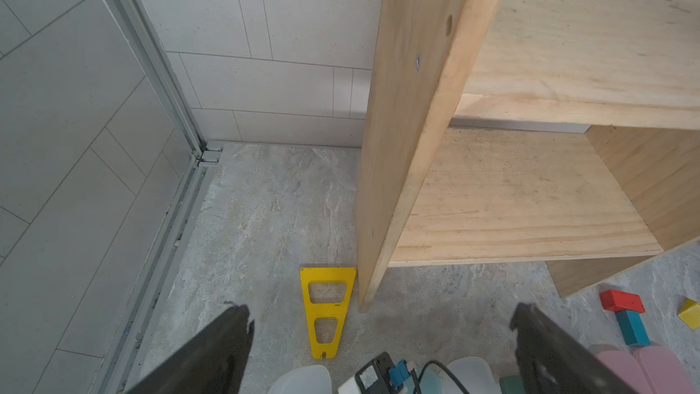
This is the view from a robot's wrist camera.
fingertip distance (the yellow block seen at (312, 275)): 0.42 m.
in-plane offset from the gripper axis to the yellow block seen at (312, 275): Left by 0.12 m; down by 0.29 m.
